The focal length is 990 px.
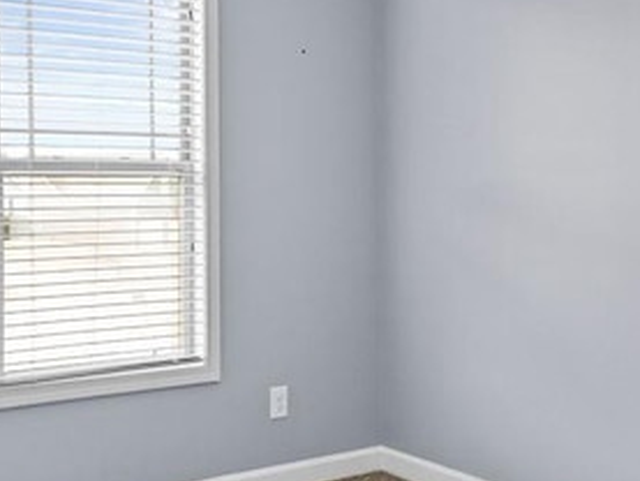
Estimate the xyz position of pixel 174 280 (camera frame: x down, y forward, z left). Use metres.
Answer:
(0.15, 3.73, 0.54)

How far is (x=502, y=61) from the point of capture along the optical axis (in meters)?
3.52

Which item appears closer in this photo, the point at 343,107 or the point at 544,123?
the point at 544,123

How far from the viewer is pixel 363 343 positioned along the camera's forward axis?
414cm

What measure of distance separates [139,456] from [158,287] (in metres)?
0.61

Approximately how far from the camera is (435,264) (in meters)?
3.88

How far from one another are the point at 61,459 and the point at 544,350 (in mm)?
1703

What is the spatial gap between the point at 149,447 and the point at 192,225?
2.72 ft

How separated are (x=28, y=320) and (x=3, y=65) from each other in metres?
0.86

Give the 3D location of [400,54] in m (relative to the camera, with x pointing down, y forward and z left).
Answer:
(-0.76, 4.01, -0.33)

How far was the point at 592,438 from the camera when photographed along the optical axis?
3.22m

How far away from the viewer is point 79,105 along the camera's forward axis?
11.4 ft

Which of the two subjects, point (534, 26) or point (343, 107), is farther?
point (343, 107)

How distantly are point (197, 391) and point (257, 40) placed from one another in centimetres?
136

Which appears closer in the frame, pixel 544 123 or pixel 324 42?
pixel 544 123

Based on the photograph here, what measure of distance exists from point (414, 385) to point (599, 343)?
3.28 ft

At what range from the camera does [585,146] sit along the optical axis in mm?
3208

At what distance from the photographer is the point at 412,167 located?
3.97 metres

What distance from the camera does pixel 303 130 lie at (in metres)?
3.95

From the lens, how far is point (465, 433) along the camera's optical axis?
3751 mm

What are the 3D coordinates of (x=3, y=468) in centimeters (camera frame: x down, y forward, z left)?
(75, 333, 105)
